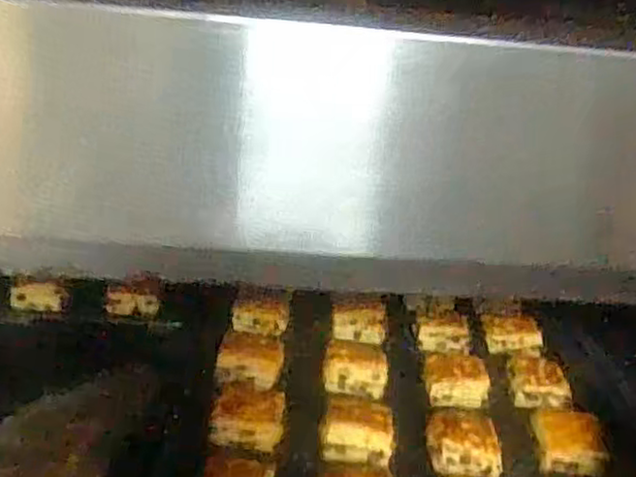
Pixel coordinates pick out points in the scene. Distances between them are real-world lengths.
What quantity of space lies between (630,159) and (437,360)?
0.30m

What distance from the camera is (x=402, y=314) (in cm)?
82.9

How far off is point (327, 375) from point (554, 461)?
22.1cm

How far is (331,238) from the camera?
33.11 inches

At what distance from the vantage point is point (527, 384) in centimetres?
68.8

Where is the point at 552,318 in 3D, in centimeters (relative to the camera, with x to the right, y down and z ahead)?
(26.8, 9.2, 78.2)

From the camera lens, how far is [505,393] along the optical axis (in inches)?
27.65

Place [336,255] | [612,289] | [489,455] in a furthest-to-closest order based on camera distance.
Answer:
[336,255], [612,289], [489,455]

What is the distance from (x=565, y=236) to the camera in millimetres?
784

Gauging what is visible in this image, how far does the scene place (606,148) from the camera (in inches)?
29.64

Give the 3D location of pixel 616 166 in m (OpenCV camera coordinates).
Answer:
(0.327, -0.079, 0.750)

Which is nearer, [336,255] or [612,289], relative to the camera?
[612,289]

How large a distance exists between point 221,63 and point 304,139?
5.12 inches

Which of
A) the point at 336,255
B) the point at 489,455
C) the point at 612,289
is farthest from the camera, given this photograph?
the point at 336,255

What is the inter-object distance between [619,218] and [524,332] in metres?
0.16

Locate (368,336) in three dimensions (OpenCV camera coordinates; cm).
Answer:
(5.7, 11.0, 76.6)

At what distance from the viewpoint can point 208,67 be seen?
76.1 centimetres

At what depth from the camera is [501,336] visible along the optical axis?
78.9cm

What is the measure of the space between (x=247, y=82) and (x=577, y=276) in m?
0.44

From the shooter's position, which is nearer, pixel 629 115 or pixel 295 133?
pixel 629 115

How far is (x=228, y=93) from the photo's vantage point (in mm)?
777

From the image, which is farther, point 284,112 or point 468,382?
point 284,112

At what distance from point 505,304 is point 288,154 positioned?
1.028 feet
